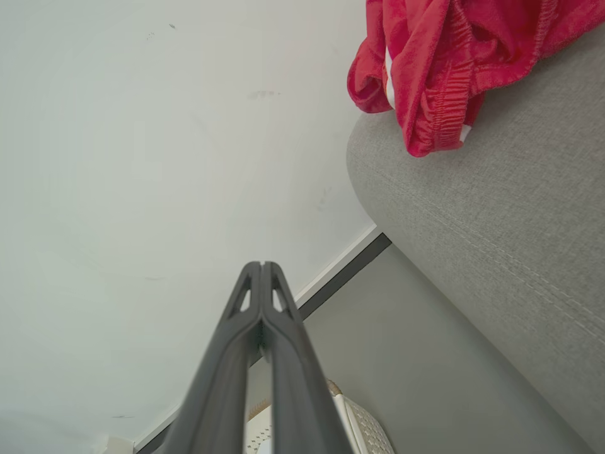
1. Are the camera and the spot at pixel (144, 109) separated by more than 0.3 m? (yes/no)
yes
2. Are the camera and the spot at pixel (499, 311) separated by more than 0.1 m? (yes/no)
yes
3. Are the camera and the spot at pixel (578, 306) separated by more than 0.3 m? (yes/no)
no
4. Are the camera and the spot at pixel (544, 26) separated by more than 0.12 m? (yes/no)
yes
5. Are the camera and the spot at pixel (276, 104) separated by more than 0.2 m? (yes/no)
yes
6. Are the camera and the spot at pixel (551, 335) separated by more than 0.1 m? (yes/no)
yes
